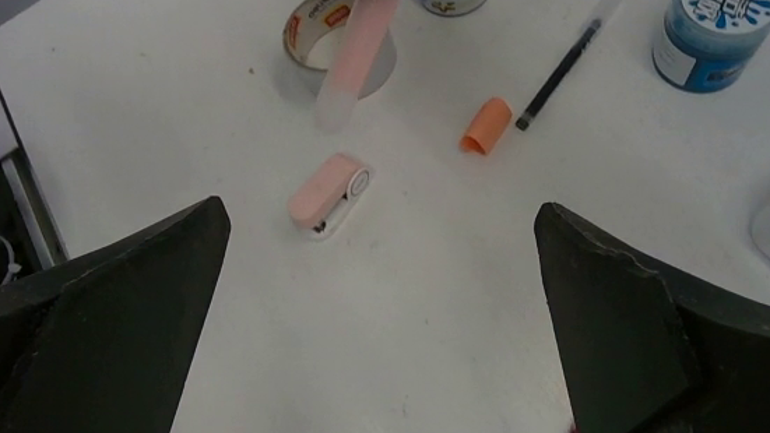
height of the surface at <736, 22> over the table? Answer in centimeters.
Roughly 6.9 centimetres.
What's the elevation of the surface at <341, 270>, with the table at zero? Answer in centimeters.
Roughly 0.0 centimetres.
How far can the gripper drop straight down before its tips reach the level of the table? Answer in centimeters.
Roughly 23.9 centimetres.
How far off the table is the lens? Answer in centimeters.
Roughly 37.8 centimetres.
